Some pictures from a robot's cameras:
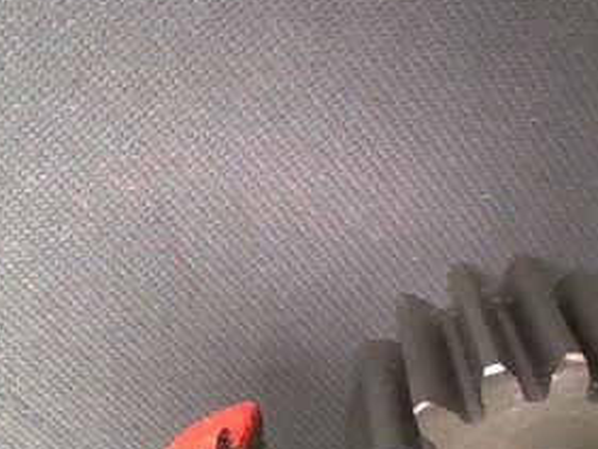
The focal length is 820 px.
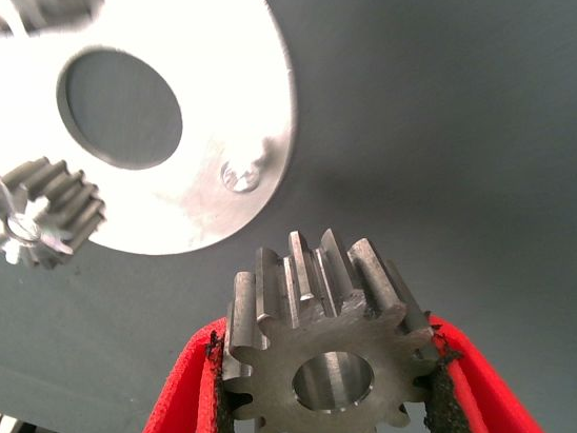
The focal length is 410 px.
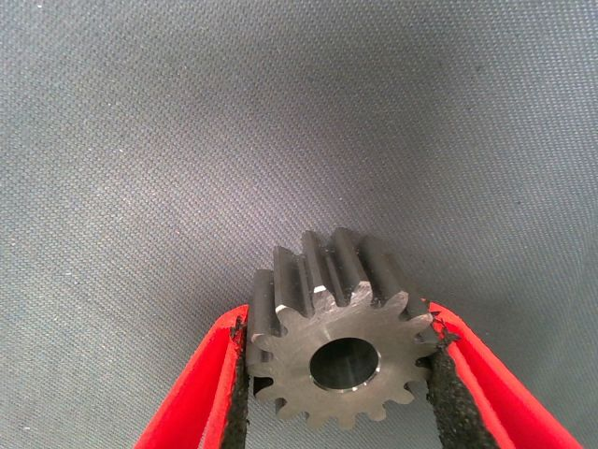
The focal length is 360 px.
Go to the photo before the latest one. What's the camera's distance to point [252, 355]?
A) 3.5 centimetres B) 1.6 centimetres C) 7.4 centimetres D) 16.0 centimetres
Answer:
C
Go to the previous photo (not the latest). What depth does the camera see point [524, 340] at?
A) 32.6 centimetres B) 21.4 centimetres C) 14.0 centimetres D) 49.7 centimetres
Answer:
B
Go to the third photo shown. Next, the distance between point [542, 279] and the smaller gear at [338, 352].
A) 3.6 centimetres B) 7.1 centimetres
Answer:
B
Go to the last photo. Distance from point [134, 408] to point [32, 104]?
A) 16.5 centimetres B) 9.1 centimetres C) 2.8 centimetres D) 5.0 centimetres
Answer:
B
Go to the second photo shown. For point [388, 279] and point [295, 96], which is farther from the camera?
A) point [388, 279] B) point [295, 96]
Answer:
B
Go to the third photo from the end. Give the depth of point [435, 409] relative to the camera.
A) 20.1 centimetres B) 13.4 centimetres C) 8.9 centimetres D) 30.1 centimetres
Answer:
C
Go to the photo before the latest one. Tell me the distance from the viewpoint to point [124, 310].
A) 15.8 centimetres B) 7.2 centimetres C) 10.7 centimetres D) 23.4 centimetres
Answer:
D
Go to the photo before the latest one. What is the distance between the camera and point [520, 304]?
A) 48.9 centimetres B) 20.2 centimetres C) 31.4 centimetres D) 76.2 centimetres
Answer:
B
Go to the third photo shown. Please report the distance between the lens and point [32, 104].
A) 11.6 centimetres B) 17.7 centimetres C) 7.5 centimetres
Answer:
C
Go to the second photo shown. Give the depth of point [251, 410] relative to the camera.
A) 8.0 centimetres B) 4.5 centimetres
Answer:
A
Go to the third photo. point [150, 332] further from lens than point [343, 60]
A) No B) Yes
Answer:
B
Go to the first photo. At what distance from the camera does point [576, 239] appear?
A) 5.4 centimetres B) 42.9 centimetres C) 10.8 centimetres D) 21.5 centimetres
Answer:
C
